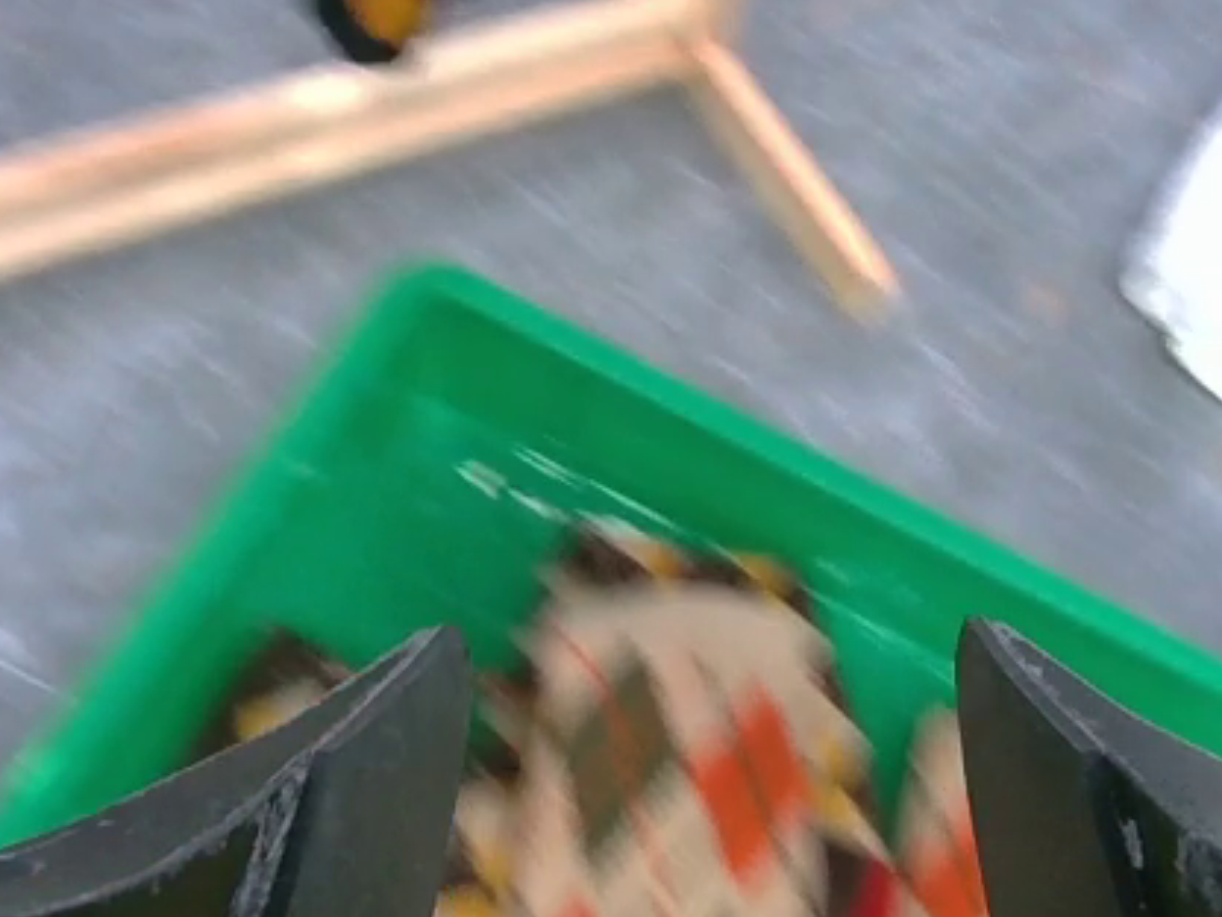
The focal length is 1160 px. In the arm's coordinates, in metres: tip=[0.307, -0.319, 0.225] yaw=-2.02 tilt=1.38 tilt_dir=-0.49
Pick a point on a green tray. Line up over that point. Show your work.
Green tray: pixel (565, 377)
Where the gripper would land: (582, 865)
Error right in the picture ≈ -0.012 m
Error up in the picture ≈ 0.146 m
Picture right, in the arm's axes = (cos(yaw), sin(yaw)) = (cos(-2.02), sin(-2.02)) = (-0.434, -0.901)
Picture up, in the arm's axes = (-sin(yaw), cos(yaw)) = (0.901, -0.434)
Move = error right · picture right + error up · picture up = -0.012 · (-0.434, -0.901) + 0.146 · (0.901, -0.434) = (0.137, -0.053) m
Goal = tip + move = (0.307, -0.319) + (0.137, -0.053) = (0.444, -0.372) m
Distance to move = √(0.137² + (-0.053)²) = 0.147 m
Lined up already (within 0.02 m)? 0.147 ≥ 0.02, so no
